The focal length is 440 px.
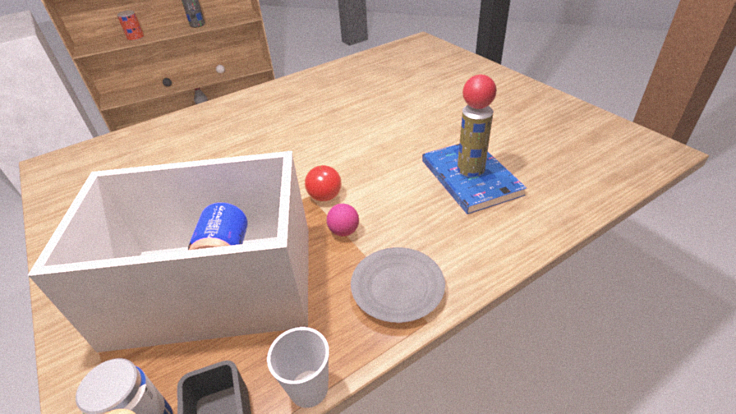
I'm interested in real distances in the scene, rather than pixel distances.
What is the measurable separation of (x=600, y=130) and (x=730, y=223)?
1.064 meters

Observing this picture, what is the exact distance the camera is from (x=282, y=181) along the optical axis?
616mm

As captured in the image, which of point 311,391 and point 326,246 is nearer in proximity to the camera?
point 311,391

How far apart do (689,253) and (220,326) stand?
159.4cm

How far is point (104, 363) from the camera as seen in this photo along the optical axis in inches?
19.10

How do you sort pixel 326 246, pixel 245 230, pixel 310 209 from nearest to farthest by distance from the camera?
pixel 245 230, pixel 326 246, pixel 310 209

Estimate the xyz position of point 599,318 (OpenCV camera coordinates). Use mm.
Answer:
(708, 341, 1348)

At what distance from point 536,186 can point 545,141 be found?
158mm

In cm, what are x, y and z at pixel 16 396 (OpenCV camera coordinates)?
(-101.4, 54.7, 127.1)

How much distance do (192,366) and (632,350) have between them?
3.986 ft

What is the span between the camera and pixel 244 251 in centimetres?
51.9

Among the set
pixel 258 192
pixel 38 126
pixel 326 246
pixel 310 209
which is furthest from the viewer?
pixel 38 126

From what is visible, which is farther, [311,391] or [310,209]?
[310,209]

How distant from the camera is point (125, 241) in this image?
0.711 m

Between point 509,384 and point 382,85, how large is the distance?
88.7 cm

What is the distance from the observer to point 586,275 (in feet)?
4.828

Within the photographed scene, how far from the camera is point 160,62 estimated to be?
7.120 feet

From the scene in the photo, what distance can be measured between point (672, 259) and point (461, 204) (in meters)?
1.128

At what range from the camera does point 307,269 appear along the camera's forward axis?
707 mm

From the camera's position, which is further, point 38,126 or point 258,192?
point 38,126

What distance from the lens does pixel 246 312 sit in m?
0.597

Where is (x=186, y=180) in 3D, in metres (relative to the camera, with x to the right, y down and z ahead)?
(-0.278, -0.041, 0.672)

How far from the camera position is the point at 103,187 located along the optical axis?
2.180 feet
